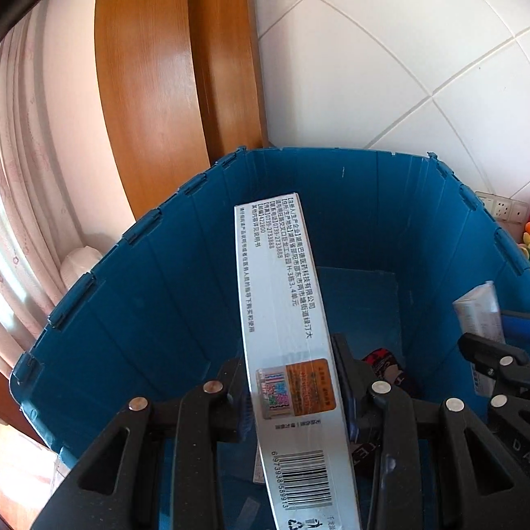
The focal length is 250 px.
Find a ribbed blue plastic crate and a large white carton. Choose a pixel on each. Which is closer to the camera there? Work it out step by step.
Ribbed blue plastic crate: at (402, 240), depth ≈ 50.9 cm
Large white carton: at (289, 359), depth ≈ 7.5 cm
Comparison: 7.5 < 50.9
Closer: large white carton
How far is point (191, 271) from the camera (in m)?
0.31
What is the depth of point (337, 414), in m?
0.07
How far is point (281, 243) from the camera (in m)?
0.10
